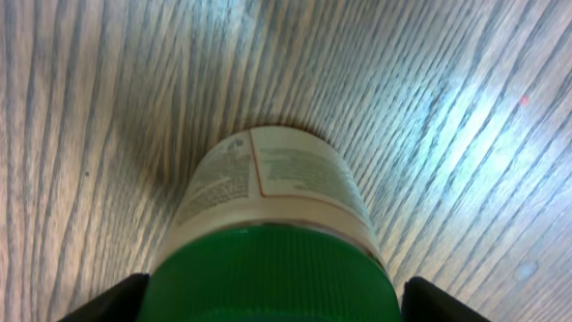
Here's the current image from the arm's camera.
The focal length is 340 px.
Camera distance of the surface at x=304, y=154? Maybe 113mm.
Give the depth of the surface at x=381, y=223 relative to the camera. That's 153mm.
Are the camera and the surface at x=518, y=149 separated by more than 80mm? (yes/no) yes
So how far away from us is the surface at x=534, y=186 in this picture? Around 146mm.
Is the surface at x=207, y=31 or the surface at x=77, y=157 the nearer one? The surface at x=207, y=31, it seems.
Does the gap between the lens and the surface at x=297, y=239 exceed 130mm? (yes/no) no
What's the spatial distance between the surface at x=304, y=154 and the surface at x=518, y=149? About 92mm.
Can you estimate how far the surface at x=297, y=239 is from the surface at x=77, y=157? Estimated: 108mm.
